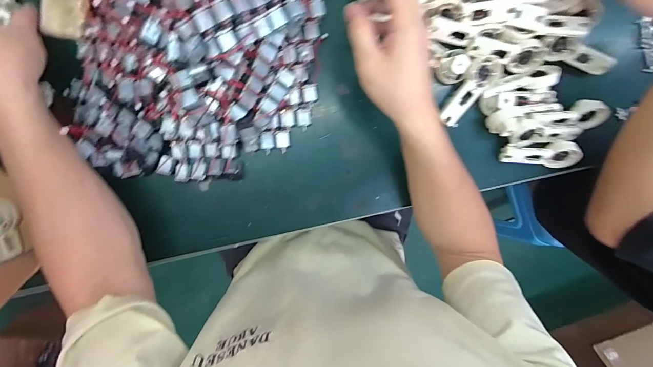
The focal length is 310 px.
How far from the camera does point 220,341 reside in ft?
1.05

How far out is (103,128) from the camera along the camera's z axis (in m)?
0.34

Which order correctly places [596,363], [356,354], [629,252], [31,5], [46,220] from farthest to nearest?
[596,363]
[629,252]
[31,5]
[46,220]
[356,354]

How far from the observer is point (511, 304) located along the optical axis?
0.32 meters

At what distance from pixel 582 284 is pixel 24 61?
140.9 centimetres

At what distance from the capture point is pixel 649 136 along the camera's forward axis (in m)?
0.34

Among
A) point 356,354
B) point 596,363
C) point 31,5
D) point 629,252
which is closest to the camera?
point 356,354

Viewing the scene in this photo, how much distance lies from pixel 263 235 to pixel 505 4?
15.79 inches

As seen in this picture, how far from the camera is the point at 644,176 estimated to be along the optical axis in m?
0.35

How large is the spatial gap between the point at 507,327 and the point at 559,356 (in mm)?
43

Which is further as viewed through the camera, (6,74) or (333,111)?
(333,111)

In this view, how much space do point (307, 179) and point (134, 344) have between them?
0.25 metres

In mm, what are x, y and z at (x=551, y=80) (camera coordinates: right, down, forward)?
(276, -126, 379)

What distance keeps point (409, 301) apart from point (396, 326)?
0.183 feet

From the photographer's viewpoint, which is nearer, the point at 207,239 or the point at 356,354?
the point at 356,354

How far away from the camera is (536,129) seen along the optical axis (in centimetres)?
39.1

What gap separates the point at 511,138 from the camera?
404 millimetres

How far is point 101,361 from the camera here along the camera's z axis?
0.852 feet

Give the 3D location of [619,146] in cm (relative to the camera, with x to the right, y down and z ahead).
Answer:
(35.2, -4.4, 37.1)

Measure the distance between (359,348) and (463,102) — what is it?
310mm

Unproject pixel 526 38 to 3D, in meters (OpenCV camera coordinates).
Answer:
(0.244, -0.177, 0.376)

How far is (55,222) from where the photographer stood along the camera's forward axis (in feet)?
0.98

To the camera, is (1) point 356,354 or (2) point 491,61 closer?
(1) point 356,354
